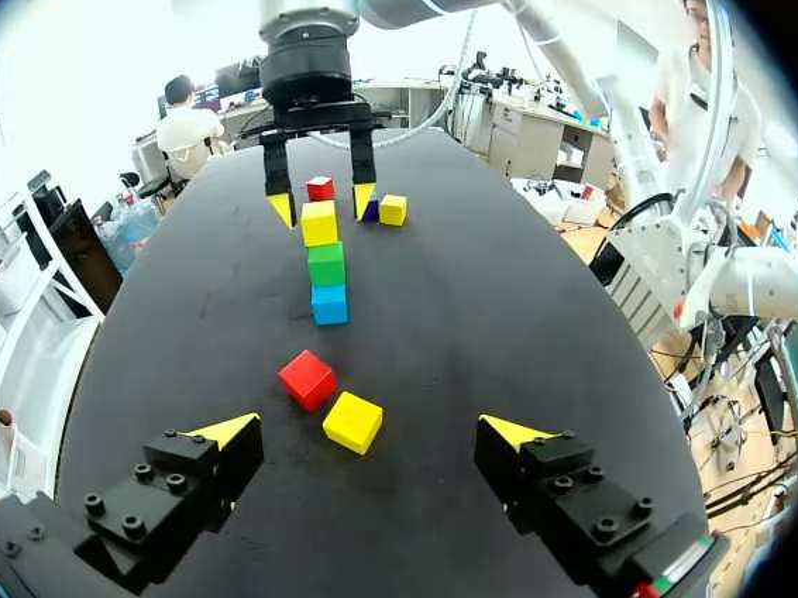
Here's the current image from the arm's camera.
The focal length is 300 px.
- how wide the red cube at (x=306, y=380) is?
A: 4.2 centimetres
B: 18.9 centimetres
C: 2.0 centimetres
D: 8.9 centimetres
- A
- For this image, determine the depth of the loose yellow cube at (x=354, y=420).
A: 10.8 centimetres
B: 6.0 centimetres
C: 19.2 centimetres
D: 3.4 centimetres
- C
